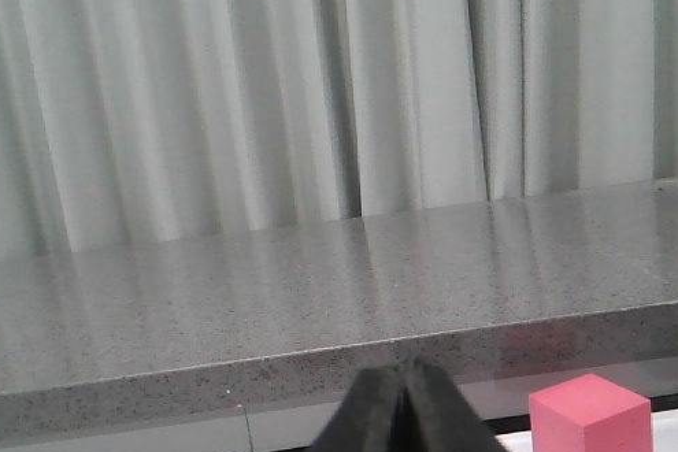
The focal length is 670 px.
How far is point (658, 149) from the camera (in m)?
1.204
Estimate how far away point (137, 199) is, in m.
1.193
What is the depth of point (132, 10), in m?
1.091
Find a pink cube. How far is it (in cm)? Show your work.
Pixel: (592, 422)
Edges: (533, 442), (651, 434)
Apparent size = sqrt((651 - 533)^2 + (442 - 434)^2) = 118 px
Physical size ≈ 8.2 cm
Depth = focal length * physical size / apparent size = 670 * 8.2 / 118 = 46.6 cm
